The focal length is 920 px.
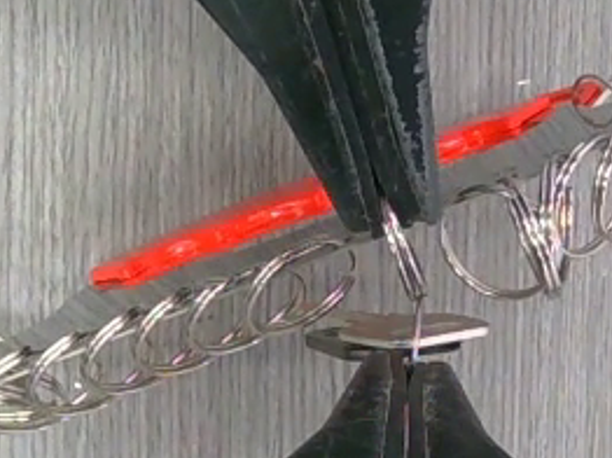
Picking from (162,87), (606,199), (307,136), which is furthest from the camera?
(606,199)

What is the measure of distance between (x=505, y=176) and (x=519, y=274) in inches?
2.37

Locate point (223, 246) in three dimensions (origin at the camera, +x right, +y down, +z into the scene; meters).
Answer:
(-0.019, 0.004, 0.224)

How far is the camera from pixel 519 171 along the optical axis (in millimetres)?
205

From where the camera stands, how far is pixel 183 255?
22.8 cm

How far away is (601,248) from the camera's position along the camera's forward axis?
0.260 m

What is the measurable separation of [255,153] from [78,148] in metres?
0.043

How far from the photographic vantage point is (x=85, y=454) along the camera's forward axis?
0.772 ft

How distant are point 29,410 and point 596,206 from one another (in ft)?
0.508

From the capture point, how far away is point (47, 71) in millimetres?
231

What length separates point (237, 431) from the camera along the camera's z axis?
242 mm

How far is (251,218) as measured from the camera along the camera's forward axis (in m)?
0.225

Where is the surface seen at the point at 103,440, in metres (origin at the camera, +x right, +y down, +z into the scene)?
(-0.050, 0.053, 0.236)

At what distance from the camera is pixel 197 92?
23.8cm

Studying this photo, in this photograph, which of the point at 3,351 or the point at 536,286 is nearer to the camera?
the point at 3,351

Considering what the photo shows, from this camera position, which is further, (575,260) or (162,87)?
(575,260)

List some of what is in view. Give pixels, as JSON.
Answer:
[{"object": "keyring", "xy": [181, 332]}, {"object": "key", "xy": [381, 332]}]
